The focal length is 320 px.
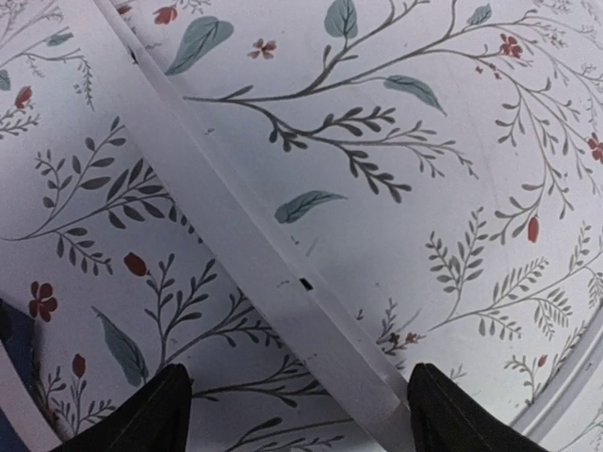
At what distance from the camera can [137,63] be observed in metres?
0.106

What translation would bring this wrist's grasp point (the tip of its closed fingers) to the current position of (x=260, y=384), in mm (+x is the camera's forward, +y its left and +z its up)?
(6, 13, -4)

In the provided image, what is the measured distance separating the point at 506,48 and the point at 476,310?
12.7 centimetres

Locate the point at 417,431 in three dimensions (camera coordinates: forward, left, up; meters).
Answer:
(0.081, -0.037, -0.066)

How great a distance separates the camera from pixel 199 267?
0.102 m

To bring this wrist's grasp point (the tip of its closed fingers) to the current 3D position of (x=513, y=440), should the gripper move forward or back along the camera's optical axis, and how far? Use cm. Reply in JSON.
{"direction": "back", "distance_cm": 4.6}

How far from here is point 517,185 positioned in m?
0.114

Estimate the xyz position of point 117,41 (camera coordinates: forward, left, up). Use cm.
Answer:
(10.9, 7.8, 7.8)

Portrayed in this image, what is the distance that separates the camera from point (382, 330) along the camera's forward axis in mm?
104

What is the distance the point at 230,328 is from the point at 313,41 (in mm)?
111

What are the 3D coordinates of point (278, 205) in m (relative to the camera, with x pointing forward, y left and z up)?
(0.106, 0.007, 0.005)

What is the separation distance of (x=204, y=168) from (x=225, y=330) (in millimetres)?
54

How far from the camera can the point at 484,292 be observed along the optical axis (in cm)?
10.8

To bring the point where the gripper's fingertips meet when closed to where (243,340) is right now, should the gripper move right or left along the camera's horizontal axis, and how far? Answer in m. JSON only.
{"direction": "left", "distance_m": 0.019}

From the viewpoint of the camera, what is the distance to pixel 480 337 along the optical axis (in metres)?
0.106

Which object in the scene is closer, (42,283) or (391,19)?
(42,283)

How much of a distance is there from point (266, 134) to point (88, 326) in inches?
3.80

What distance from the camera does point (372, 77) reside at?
11.4cm

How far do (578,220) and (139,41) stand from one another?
0.712 feet

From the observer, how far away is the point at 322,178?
0.355 ft

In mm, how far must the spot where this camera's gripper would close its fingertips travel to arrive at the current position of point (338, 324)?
24

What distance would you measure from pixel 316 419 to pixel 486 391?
2.81 inches

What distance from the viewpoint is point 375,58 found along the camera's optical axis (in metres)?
0.115
